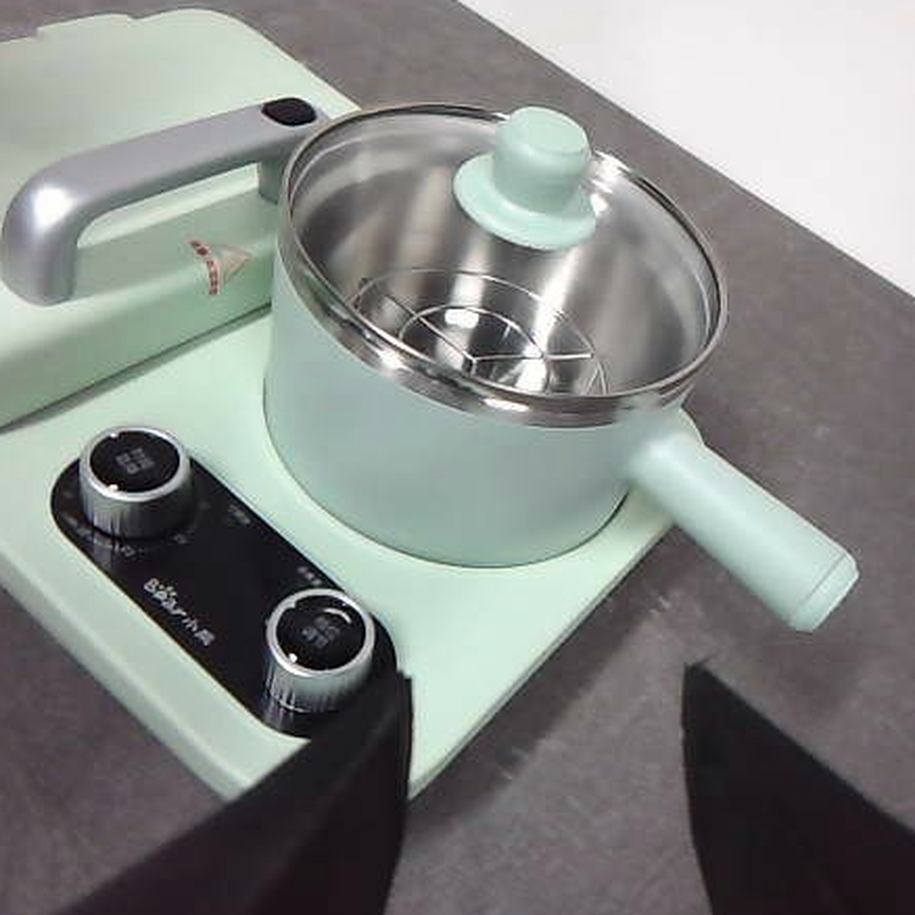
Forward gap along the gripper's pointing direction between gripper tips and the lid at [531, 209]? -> around 211 mm
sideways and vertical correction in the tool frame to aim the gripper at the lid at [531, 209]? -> 5 mm left and 42 mm up
